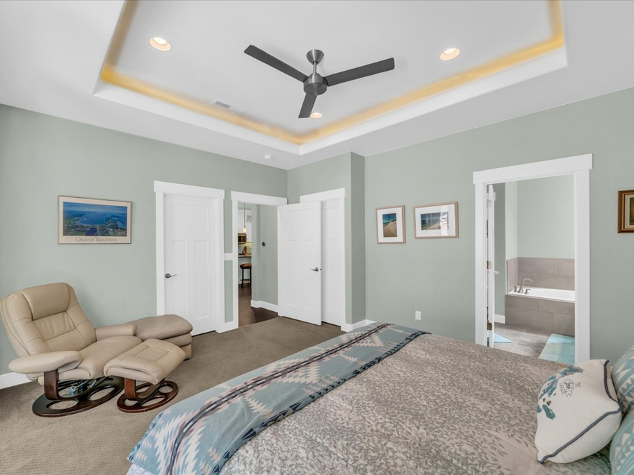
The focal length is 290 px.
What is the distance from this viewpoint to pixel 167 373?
95.8 inches

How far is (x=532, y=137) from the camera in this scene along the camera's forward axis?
10.4ft

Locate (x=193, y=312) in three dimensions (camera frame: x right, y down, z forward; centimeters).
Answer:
(-177, 107, 414)

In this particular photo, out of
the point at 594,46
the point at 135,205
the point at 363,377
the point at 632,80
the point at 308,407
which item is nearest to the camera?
the point at 308,407

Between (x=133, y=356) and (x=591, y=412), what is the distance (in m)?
2.88

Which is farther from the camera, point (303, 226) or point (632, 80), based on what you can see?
point (303, 226)

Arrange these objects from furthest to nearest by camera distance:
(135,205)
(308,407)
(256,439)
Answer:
1. (135,205)
2. (308,407)
3. (256,439)

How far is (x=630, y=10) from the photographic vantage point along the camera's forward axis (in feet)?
5.80

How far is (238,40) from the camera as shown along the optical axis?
88.8 inches

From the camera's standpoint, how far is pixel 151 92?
3000 millimetres

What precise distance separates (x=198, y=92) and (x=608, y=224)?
4164mm

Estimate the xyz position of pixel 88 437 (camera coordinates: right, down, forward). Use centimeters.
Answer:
(-160, 141, 202)

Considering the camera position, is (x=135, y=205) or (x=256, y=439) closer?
(x=256, y=439)

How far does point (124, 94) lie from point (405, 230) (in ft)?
11.9

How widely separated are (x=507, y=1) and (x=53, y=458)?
164 inches

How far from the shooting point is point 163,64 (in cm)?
255

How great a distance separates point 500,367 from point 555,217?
4.46 m

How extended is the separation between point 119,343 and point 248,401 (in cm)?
211

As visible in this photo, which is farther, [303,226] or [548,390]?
[303,226]

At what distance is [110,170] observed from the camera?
11.1ft

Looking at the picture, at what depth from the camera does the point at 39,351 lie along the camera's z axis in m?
2.30

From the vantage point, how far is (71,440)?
1.99m

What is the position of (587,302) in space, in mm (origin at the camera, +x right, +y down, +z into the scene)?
(2547, 613, 2836)
